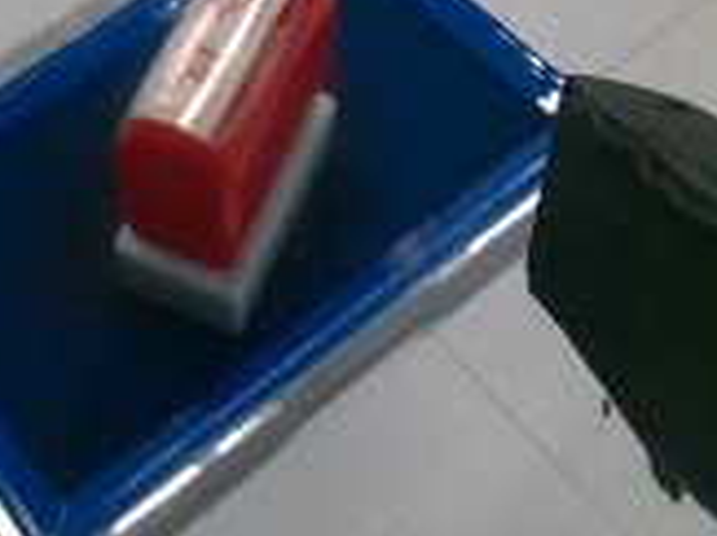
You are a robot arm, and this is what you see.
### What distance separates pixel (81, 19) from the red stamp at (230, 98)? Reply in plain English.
Around 8.6 cm.

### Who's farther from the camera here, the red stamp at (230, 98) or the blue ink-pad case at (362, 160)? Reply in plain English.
The blue ink-pad case sits farther back.

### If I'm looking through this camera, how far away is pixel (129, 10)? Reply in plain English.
Somewhere near 18.9 cm.

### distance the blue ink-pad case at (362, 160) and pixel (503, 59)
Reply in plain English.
It comes to 3.6 cm.

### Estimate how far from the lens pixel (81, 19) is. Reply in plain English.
About 20.9 cm.

